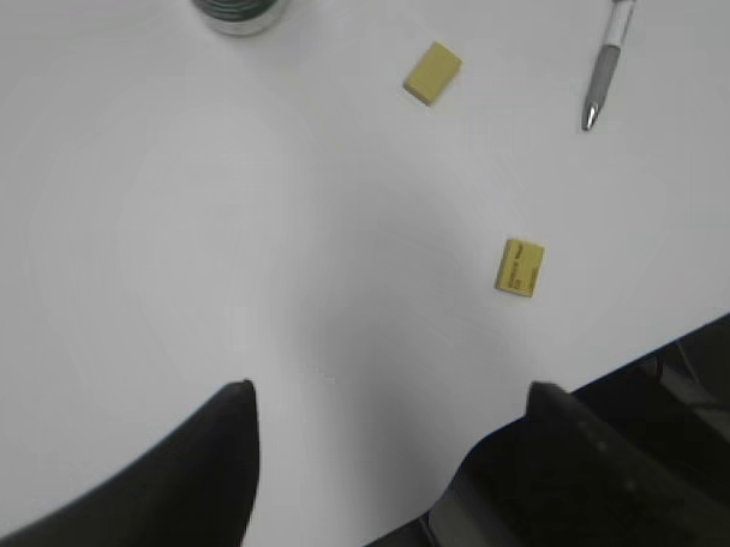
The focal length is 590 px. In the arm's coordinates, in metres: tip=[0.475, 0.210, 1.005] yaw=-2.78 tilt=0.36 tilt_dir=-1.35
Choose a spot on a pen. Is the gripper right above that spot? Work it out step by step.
Pen: at (608, 59)
Spot straight below the gripper: (361, 316)
Gap right in the image ≈ 0.144 m
Gap up in the image ≈ 0.155 m
Image right, in the arm's axes = (cos(yaw), sin(yaw)) = (cos(-2.78), sin(-2.78)) = (-0.935, -0.354)
Image up, in the arm's axes = (-sin(yaw), cos(yaw)) = (0.354, -0.935)
Move = gap right × image right + gap up × image up = 0.144 × (-0.935, -0.354) + 0.155 × (0.354, -0.935) = (-0.080, -0.196) m
Goal = tip + move = (0.475, 0.210) + (-0.080, -0.196) = (0.395, 0.014) m
Length of the move = √((-0.080)² + (-0.196)²) = 0.212 m
Lined up (within 0.02 m)? 0.212 ≥ 0.02, so no
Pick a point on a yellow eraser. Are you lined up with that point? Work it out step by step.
Yellow eraser: at (440, 65)
Spot straight below the gripper: (361, 316)
Gap right in the image ≈ 0.043 m
Gap up in the image ≈ 0.148 m
Image right, in the arm's axes = (cos(yaw), sin(yaw)) = (cos(-2.78), sin(-2.78)) = (-0.935, -0.354)
Image up, in the arm's axes = (-sin(yaw), cos(yaw)) = (0.354, -0.935)
Move = gap right × image right + gap up × image up = 0.043 × (-0.935, -0.354) + 0.148 × (0.354, -0.935) = (0.012, -0.154) m
Goal = tip + move = (0.475, 0.210) + (0.012, -0.154) = (0.487, 0.056) m
Length of the move = √(0.012² + (-0.154)²) = 0.154 m
Lined up (within 0.02 m)? 0.154 ≥ 0.02, so no
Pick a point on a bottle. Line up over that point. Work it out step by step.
Bottle: at (231, 17)
Spot straight below the gripper: (361, 316)
Gap right in the image ≈ -0.075 m
Gap up in the image ≈ 0.166 m
Image right, in the arm's axes = (cos(yaw), sin(yaw)) = (cos(-2.78), sin(-2.78)) = (-0.935, -0.354)
Image up, in the arm's axes = (-sin(yaw), cos(yaw)) = (0.354, -0.935)
Move = gap right × image right + gap up × image up = -0.075 × (-0.935, -0.354) + 0.166 × (0.354, -0.935) = (0.129, -0.129) m
Goal = tip + move = (0.475, 0.210) + (0.129, -0.129) = (0.604, 0.081) m
Length of the move = √(0.129² + (-0.129)²) = 0.182 m
Lined up before the move (within 0.02 m)? 0.182 ≥ 0.02, so no
